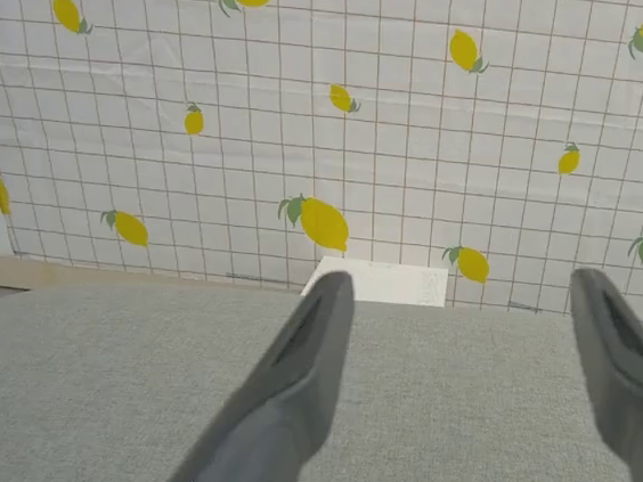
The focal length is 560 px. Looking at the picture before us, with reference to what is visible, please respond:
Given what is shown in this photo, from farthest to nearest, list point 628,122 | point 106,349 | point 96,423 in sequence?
1. point 628,122
2. point 106,349
3. point 96,423

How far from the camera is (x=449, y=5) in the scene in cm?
76.0

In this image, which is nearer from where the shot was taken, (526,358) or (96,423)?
(96,423)

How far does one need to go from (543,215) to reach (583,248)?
0.296 ft

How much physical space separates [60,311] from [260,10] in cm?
54.6

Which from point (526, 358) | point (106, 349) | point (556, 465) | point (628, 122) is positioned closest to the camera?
point (556, 465)

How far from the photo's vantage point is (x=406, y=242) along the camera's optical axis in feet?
3.040

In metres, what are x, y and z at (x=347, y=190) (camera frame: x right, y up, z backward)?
(0.042, 0.083, -0.915)

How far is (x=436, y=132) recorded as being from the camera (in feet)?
2.748

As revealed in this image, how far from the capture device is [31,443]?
1.034 ft

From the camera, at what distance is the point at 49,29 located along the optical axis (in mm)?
923

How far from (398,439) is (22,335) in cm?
27.6

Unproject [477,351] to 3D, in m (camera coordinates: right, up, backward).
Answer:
(0.104, -0.075, -0.365)

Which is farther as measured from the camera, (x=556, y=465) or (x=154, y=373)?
(x=154, y=373)

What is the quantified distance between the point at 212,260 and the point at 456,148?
47.2 centimetres

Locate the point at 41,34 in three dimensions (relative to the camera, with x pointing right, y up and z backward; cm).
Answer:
(-41.2, 31.0, -92.9)

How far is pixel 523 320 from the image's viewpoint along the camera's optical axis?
1.361ft

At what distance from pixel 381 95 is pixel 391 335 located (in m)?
0.532

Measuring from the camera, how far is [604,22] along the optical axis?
714 millimetres

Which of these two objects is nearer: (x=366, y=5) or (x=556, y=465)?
(x=556, y=465)

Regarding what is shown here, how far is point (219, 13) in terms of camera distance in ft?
2.776

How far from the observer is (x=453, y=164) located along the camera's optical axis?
0.852 meters

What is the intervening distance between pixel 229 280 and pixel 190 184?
18.5 centimetres
